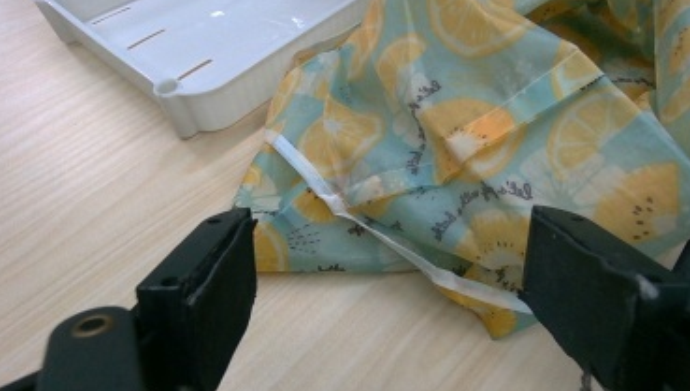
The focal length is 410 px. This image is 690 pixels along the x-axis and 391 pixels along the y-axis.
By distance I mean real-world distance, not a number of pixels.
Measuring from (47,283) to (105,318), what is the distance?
7.38 inches

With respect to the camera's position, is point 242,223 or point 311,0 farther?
point 311,0

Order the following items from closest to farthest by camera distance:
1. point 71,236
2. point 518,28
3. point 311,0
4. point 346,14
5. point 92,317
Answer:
point 92,317 → point 518,28 → point 71,236 → point 346,14 → point 311,0

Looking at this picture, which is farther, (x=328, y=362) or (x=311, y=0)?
(x=311, y=0)

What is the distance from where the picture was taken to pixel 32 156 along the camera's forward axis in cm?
26.9

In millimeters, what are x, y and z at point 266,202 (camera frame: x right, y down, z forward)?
(-40, 4, 212)

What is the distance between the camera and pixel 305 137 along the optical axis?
0.216 m

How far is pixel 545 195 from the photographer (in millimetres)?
137

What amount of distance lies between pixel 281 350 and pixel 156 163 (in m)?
0.148

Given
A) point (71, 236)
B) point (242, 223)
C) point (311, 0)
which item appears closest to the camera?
point (242, 223)

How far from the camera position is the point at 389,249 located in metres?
0.200

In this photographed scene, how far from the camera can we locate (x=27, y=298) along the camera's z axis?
0.210 metres

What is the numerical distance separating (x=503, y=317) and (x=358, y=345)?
0.222 feet

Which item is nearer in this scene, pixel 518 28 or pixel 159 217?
pixel 518 28

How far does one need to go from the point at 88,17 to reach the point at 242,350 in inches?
12.89

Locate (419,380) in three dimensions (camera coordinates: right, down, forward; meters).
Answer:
(0.034, 0.083, 0.179)

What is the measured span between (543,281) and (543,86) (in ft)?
0.268

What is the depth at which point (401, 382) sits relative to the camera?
178mm

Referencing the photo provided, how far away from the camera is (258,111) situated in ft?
0.935

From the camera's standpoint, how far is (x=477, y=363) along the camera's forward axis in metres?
0.182

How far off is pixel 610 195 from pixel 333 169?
4.50 inches

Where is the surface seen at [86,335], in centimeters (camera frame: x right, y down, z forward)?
(-4.1, 2.2, 6.5)

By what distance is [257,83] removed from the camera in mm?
267
